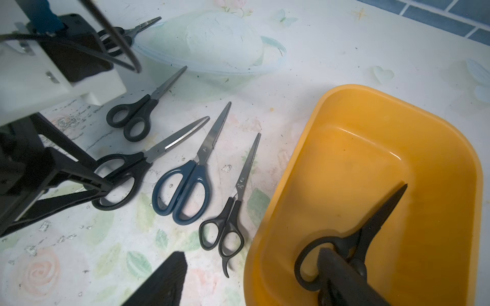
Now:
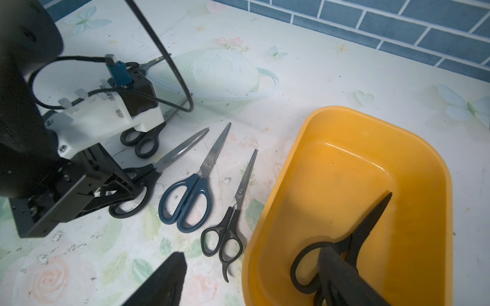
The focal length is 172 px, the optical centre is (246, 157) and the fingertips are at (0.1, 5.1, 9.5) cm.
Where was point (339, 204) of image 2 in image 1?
[349, 196]
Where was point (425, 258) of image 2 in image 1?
[442, 258]
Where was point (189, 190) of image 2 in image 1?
[186, 179]
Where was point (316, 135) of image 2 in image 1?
[328, 118]
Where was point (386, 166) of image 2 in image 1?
[403, 154]
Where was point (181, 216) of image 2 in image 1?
[177, 207]
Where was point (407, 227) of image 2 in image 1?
[422, 223]
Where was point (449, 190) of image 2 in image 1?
[479, 183]
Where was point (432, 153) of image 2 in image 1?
[462, 141]
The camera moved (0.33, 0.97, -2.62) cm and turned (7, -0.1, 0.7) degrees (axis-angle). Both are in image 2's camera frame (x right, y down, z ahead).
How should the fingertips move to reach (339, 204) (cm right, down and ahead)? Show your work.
Same point in image 1: (349, 196)
Lens distortion: small
Corrected for the turn = (349, 196) rotated by (-7, 0.1, -0.7) degrees = (354, 218)
Disparity in x = 354 − 339 = 15 px
Pixels from centre = 354 − 246 = 108 px
Depth = (focal length × move right − pixels from centre × move ahead) ÷ disparity = (172 × 0.33 − 108 × (-2.62)) ÷ 15 = (56.76 − (-282.96)) ÷ 15 = 339.72 ÷ 15 = 22.6 cm
Right of the camera ≈ 12.1 cm
Down from the camera ≈ 5.7 cm
Offset = (right, down, depth) − fingertips = (12.1, 5.7, 22.6) − (0.1, 5.1, 9.5) = (12.0, 0.6, 13.1) cm
Would the fingertips close on that exact spot? no
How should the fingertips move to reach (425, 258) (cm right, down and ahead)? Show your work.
Same point in image 1: (442, 258)
Lens distortion: small
Corrected for the turn = (442, 258) rotated by (-7, 0.1, -0.7) degrees = (461, 286)
Disparity in x = 461 − 425 = 36 px
Pixels from centre = 461 − 246 = 215 px
Depth = (focal length × move right − pixels from centre × move ahead) ÷ disparity = (172 × 0.33 − 215 × (-2.62)) ÷ 36 = (56.76 − (-563.3)) ÷ 36 = 620.06 ÷ 36 = 17.2 cm
Right of the camera ≈ 17.9 cm
Down from the camera ≈ 9.4 cm
Offset = (right, down, depth) − fingertips = (17.9, 9.4, 17.2) − (0.1, 5.1, 9.5) = (17.8, 4.3, 7.7) cm
Would the fingertips close on that exact spot? no
